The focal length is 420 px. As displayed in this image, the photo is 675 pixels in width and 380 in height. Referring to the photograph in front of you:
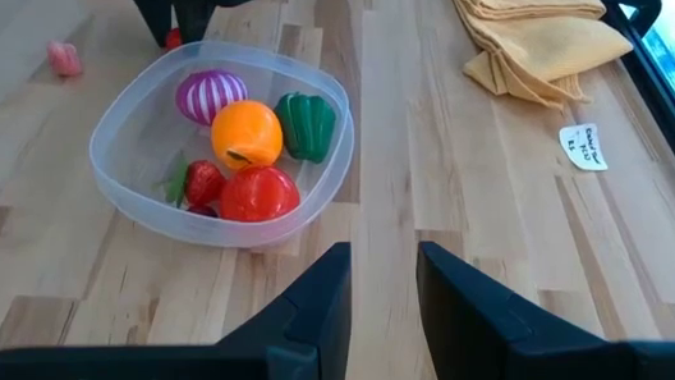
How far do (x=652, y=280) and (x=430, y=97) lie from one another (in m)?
0.24

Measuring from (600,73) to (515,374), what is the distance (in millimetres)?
523

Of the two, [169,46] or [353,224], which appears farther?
[169,46]

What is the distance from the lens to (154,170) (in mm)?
328

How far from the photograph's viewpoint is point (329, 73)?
0.42 meters

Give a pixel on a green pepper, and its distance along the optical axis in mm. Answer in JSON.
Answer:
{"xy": [304, 124], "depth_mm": 323}

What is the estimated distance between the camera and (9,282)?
269 mm

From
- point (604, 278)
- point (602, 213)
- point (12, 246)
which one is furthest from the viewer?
point (602, 213)

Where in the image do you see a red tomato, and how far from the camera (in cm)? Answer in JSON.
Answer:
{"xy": [258, 195], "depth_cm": 27.8}

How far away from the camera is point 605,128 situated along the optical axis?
1.362 feet

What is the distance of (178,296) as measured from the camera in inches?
10.82

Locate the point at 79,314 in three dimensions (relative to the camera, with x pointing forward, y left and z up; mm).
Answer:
(262, 161, -78)

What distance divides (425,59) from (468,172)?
152 millimetres

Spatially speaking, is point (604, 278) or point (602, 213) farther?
point (602, 213)

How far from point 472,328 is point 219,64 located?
383 mm

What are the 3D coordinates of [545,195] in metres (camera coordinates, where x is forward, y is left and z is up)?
(0.357, -0.182, -0.004)

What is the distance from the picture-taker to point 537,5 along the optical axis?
1.659 feet

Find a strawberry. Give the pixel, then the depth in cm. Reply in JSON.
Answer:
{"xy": [201, 182], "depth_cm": 29.5}

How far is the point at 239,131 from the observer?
11.38 inches

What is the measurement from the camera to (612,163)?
1.272 feet
